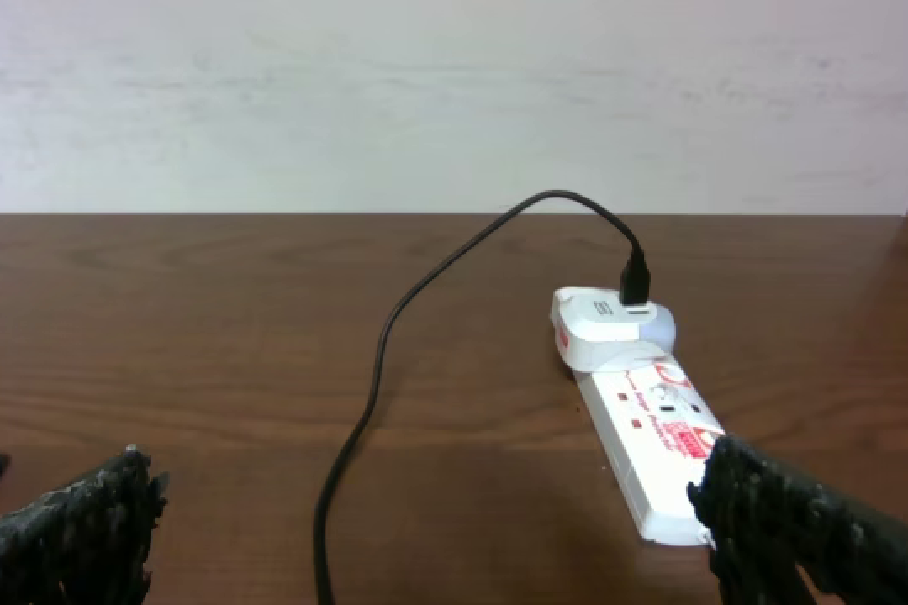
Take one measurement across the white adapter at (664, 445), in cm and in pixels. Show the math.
Real span ≈ 15.5 cm
Edges: (596, 290), (707, 542)
Apparent span = √((707 − 596)² + (542 − 290)²) = 275 px
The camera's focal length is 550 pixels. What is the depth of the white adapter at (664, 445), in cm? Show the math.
Distance = focal length × real span ÷ apparent span = 550 × 15.5 ÷ 275 = 31.0 cm
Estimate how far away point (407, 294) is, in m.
0.43
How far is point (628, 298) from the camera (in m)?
0.34
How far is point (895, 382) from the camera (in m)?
0.36
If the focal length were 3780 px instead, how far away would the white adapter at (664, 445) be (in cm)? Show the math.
Distance = focal length × real span ÷ apparent span = 3780 × 15.5 ÷ 275 = 213.1 cm
